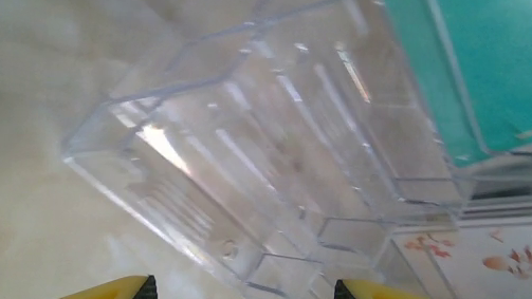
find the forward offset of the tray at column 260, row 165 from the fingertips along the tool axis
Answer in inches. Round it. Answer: 4
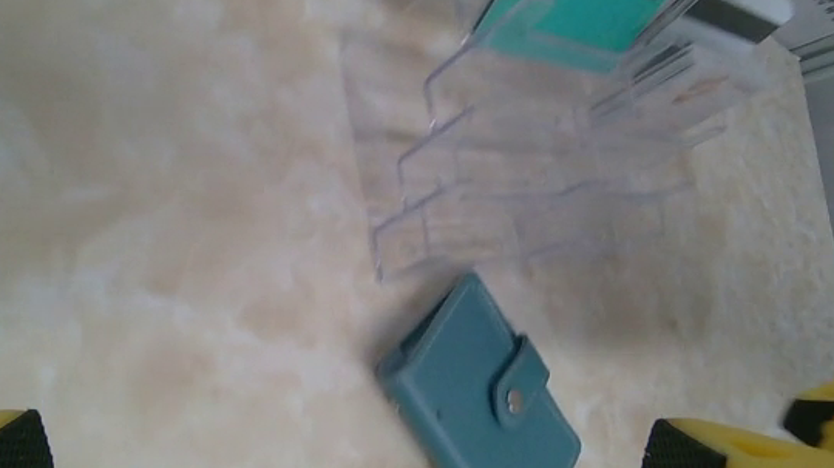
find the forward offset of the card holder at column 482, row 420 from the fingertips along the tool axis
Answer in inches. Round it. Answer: 5
